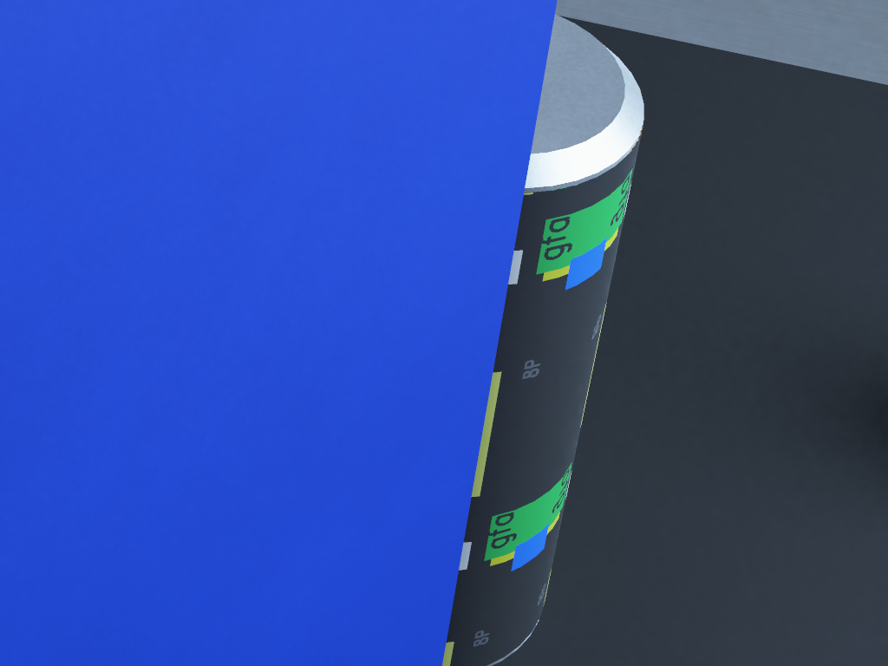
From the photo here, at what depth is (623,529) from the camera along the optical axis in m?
0.571

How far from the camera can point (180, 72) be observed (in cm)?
31.4

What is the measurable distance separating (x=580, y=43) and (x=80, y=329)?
167 mm

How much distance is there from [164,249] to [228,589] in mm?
78

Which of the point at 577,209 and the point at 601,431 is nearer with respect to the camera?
the point at 577,209

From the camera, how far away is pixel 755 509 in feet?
1.902

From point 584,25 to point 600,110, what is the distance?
0.843ft

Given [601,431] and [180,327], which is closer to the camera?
[180,327]

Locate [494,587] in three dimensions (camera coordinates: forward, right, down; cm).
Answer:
(51.4, 1.0, 4.9)

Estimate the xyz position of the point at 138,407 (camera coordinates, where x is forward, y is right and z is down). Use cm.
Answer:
(34.7, -4.0, 1.0)

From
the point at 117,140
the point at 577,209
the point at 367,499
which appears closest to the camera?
the point at 117,140

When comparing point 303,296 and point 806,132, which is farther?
point 806,132

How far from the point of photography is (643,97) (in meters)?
0.688

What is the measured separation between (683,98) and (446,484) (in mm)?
281

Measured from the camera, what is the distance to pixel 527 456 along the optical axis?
1.614 feet

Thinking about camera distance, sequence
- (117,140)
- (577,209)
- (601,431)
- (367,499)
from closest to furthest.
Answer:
(117,140)
(367,499)
(577,209)
(601,431)

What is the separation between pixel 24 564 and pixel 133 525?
0.020 metres

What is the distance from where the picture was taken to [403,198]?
370 millimetres

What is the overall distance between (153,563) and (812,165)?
1.116ft

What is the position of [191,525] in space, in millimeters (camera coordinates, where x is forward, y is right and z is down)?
(374, -36, 27)

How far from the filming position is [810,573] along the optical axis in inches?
22.33

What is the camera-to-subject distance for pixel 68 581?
35.7 centimetres

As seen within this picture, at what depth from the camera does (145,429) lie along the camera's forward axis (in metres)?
0.351
